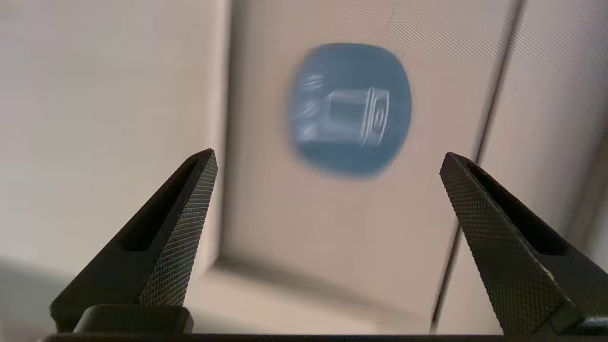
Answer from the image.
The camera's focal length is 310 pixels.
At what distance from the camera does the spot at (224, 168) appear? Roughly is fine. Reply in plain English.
Maybe 10 in.

